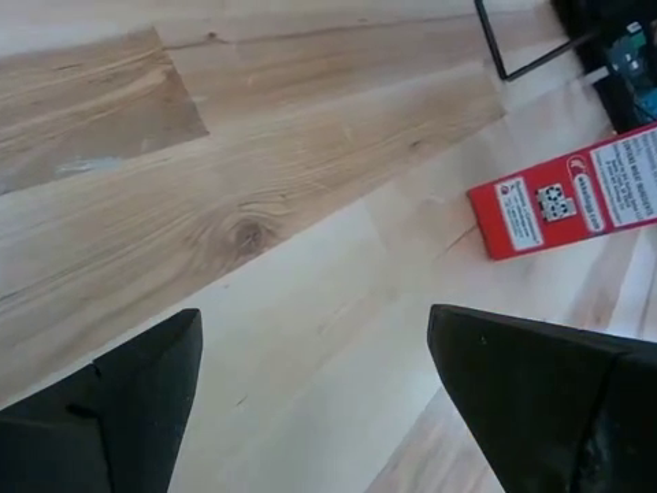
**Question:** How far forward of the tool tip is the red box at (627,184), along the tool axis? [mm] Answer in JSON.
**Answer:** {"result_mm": 94}

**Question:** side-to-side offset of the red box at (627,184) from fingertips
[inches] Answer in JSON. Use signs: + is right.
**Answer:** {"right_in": 6}

